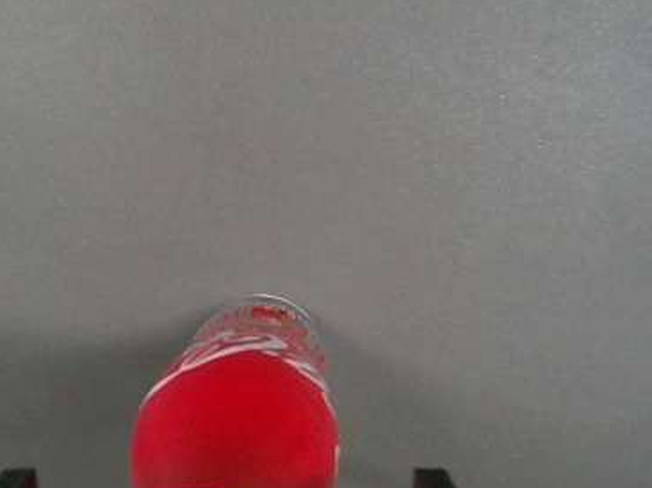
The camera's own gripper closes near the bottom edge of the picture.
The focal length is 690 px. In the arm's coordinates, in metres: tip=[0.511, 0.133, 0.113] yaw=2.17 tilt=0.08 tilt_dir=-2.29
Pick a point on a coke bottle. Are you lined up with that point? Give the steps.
Coke bottle: at (236, 446)
Where the gripper would land: (218, 485)
Gap right in the image ≈ 0.004 m
Gap up in the image ≈ 0.012 m
Image right, in the arm's axes = (cos(yaw), sin(yaw)) = (cos(2.17), sin(2.17)) = (-0.564, 0.826)
Image up, in the arm's axes = (-sin(yaw), cos(yaw)) = (-0.826, -0.564)
Move = gap right × image right + gap up × image up = 0.004 × (-0.564, 0.826) + 0.012 × (-0.826, -0.564) = (-0.012, -0.003) m
Goal = tip + move = (0.511, 0.133) + (-0.012, -0.003) = (0.499, 0.130) m
Length of the move = √((-0.012)² + (-0.003)²) = 0.012 m
Lined up (within 0.02 m)? 0.012 < 0.02, so yes
